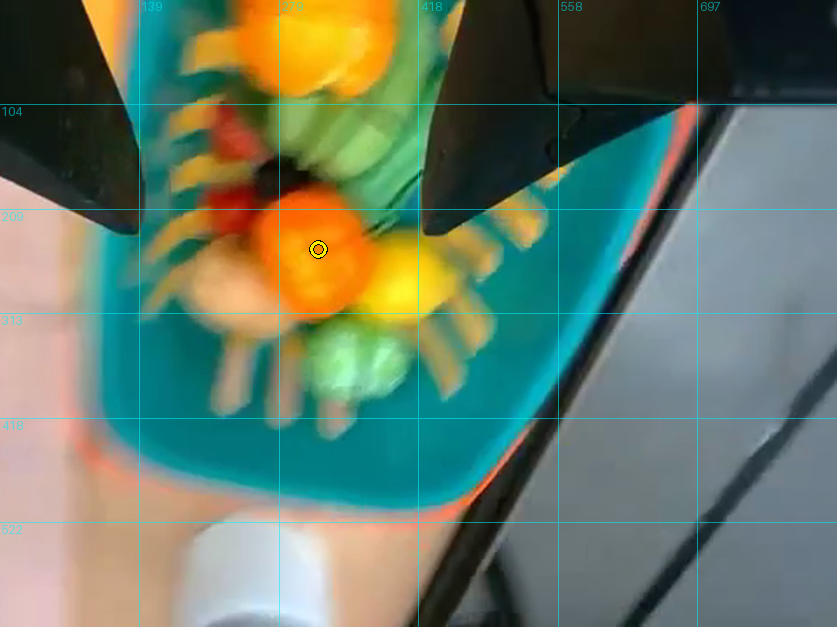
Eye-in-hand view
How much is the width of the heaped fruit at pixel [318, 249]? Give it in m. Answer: about 0.043 meters
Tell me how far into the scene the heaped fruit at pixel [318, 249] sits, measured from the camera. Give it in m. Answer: about 0.212 meters
